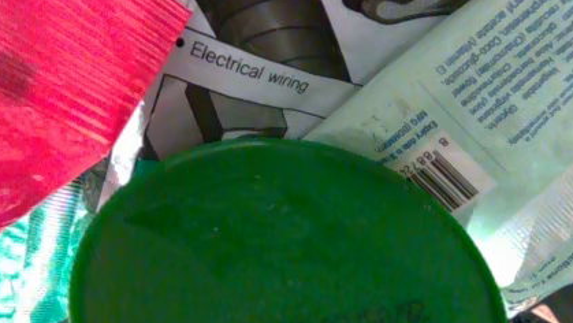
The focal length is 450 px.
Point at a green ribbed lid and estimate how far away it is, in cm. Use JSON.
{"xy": [287, 300], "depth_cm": 6.7}
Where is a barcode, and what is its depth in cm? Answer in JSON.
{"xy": [439, 178], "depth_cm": 8.7}
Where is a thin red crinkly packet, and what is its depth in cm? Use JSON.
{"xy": [19, 29], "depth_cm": 6.0}
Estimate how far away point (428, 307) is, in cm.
7.0
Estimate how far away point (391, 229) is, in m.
0.078
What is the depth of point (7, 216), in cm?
6.7
